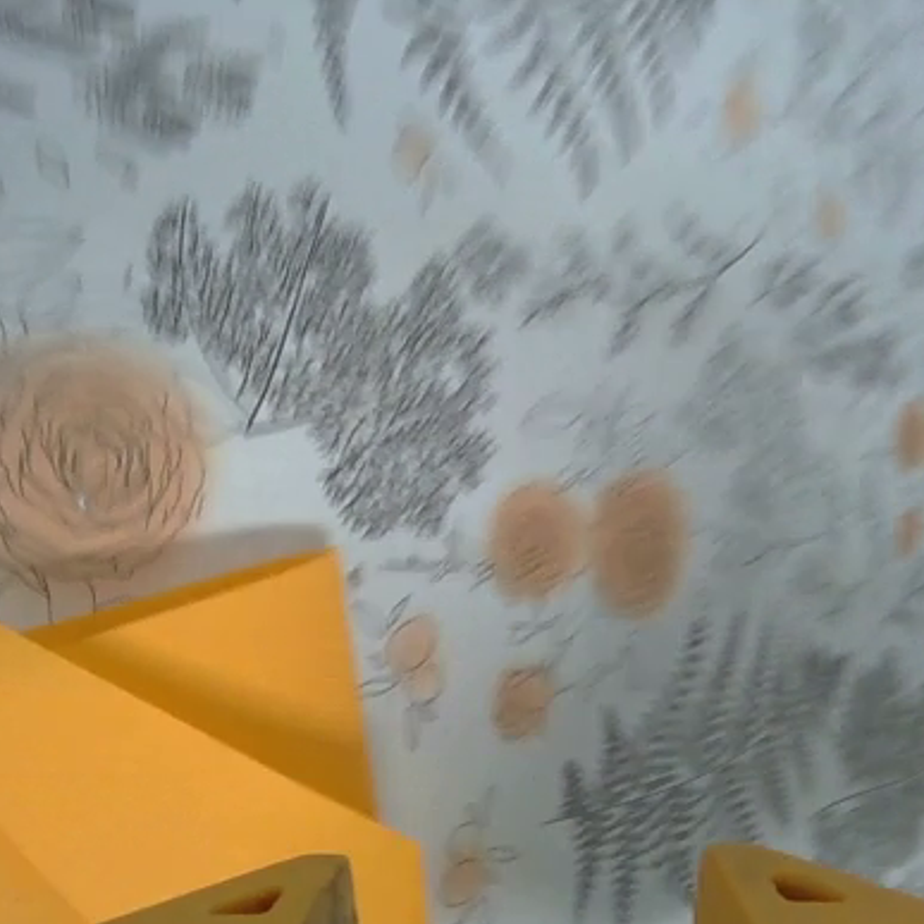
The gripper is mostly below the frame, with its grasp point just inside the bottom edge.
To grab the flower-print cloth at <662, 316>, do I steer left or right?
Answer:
Right
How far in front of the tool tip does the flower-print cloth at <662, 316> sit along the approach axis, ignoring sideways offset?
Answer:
Approximately 7.4 inches
